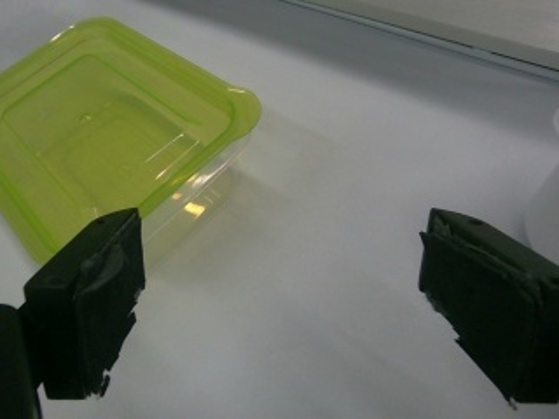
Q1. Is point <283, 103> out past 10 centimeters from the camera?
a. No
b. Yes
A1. b.

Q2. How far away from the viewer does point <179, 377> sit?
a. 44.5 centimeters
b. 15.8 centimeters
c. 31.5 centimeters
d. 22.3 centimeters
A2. b.

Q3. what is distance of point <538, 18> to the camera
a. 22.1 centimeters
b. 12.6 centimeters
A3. a.

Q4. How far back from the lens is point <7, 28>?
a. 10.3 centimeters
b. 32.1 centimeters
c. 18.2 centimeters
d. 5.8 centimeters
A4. b.

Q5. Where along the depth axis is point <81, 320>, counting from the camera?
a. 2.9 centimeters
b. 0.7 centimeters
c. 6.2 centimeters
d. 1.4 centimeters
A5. c.

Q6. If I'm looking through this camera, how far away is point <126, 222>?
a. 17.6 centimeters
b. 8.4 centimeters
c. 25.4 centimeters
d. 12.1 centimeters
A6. b.

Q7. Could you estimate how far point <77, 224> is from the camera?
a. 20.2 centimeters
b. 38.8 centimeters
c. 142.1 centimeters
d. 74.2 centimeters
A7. a.

